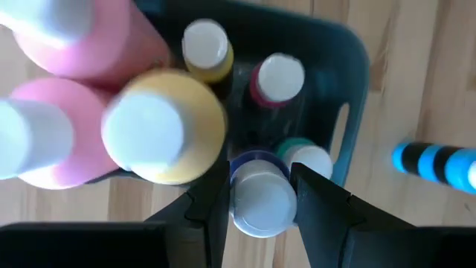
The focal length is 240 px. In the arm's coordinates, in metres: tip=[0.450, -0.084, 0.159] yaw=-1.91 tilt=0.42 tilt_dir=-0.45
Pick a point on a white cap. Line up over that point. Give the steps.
White cap: pixel (239, 202)
Spot straight below the gripper: (261, 177)
Offset right in the picture ≈ -0.011 m
Offset up in the picture ≈ -0.008 m
Picture right, in the arm's axes = (cos(yaw), sin(yaw)) = (cos(-1.91), sin(-1.91)) = (-0.333, -0.943)
Picture up, in the arm's axes = (-sin(yaw), cos(yaw)) = (0.943, -0.333)
Move = offset right * picture right + offset up * picture up = -0.011 * (-0.333, -0.943) + (-0.008) * (0.943, -0.333) = (-0.004, 0.013) m
New position = tip + move = (0.450, -0.084) + (-0.004, 0.013) = (0.446, -0.071) m
Distance to move = sqrt((-0.004)^2 + 0.013^2) = 0.014 m
Lined up already (within 0.02 m)? 0.014 < 0.02, so yes
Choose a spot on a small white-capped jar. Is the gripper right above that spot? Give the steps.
Small white-capped jar: pixel (259, 195)
Spot straight below the gripper: (261, 177)
Offset right in the picture ≈ -0.002 m
Offset up in the picture ≈ -0.005 m
Picture right, in the arm's axes = (cos(yaw), sin(yaw)) = (cos(-1.91), sin(-1.91)) = (-0.333, -0.943)
Picture up, in the arm's axes = (-sin(yaw), cos(yaw)) = (0.943, -0.333)
Move = offset right * picture right + offset up * picture up = -0.002 * (-0.333, -0.943) + (-0.005) * (0.943, -0.333) = (-0.004, 0.004) m
New position = tip + move = (0.450, -0.084) + (-0.004, 0.004) = (0.446, -0.080) m
Distance to move = sqrt((-0.004)^2 + 0.004^2) = 0.006 m
Lined up (within 0.02 m)? 0.006 < 0.02, so yes
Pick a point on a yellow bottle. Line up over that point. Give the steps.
Yellow bottle: pixel (161, 127)
Spot straight below the gripper: (261, 177)
Offset right in the picture ≈ -0.037 m
Offset up in the picture ≈ 0.020 m
Picture right, in the arm's axes = (cos(yaw), sin(yaw)) = (cos(-1.91), sin(-1.91)) = (-0.333, -0.943)
Picture up, in the arm's axes = (-sin(yaw), cos(yaw)) = (0.943, -0.333)
Move = offset right * picture right + offset up * picture up = -0.037 * (-0.333, -0.943) + 0.020 * (0.943, -0.333) = (0.031, 0.028) m
New position = tip + move = (0.450, -0.084) + (0.031, 0.028) = (0.481, -0.056) m
Distance to move = sqrt(0.031^2 + 0.028^2) = 0.042 m
Lined up already (within 0.02 m)? 0.042 >= 0.02, so no
